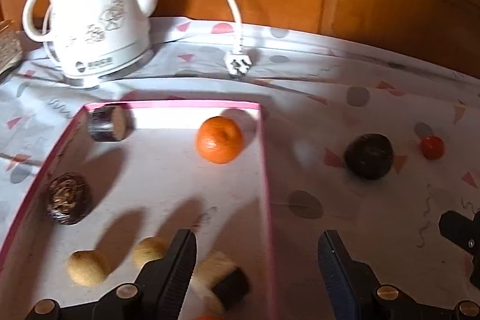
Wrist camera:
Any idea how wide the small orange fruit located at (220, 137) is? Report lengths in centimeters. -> ~3.8 centimeters
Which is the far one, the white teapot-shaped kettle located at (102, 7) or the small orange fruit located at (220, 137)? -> The white teapot-shaped kettle
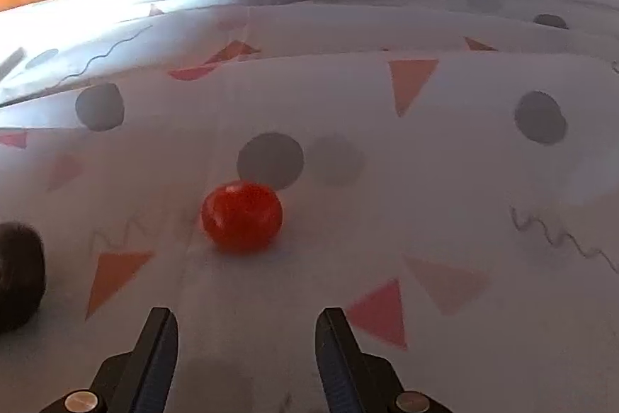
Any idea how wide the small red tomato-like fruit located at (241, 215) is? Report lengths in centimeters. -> ~3.0 centimeters
